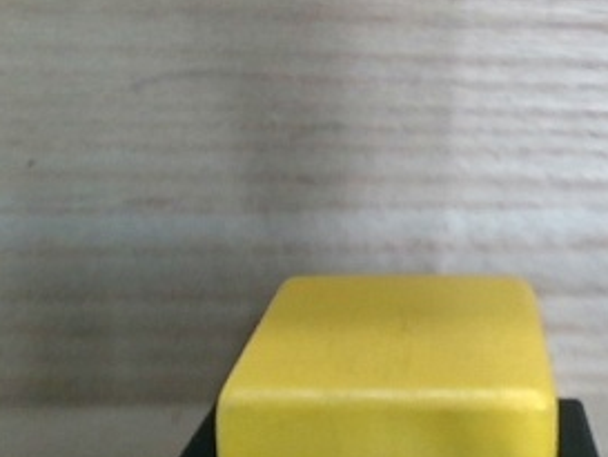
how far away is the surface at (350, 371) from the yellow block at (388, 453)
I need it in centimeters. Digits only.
1.4
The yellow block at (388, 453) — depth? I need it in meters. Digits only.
0.129
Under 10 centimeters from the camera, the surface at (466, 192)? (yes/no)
No
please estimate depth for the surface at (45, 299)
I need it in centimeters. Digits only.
24.1
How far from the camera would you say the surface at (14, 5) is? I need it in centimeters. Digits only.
22.1
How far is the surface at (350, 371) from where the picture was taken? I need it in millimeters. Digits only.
135
